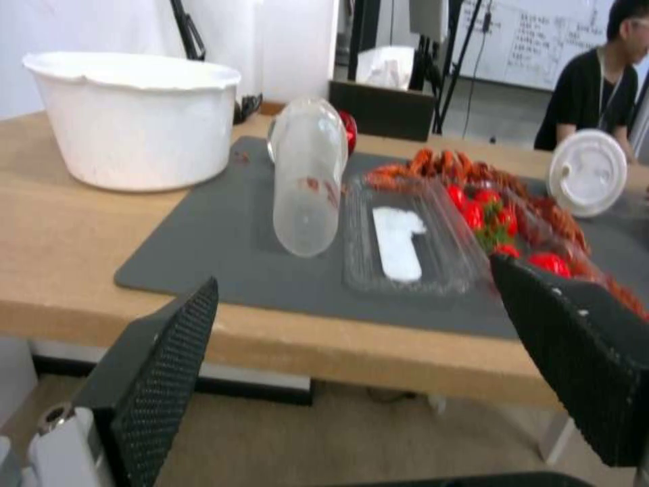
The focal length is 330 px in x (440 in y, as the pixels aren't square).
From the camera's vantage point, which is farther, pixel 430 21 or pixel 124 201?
pixel 430 21

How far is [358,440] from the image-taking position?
3.503ft

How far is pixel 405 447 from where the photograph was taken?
3.515 feet

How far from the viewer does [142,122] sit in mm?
330

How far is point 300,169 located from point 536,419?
134.7 centimetres

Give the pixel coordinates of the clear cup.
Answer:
(307,175)

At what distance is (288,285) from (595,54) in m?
2.14

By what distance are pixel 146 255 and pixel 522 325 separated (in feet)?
0.91

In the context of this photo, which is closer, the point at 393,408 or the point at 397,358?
the point at 397,358

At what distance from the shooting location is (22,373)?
1034 millimetres

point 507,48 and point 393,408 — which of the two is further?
point 507,48

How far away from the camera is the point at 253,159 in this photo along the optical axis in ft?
1.64

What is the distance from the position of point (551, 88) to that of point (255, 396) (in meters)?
2.68

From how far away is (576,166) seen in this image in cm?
45.2

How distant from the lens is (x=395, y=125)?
723 mm

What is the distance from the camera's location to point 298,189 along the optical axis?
0.28 meters

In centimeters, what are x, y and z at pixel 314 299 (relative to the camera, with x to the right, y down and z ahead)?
(-0.7, 3.1, 25.6)

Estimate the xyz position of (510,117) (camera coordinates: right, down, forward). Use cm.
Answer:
(156.5, -81.2, 272.2)
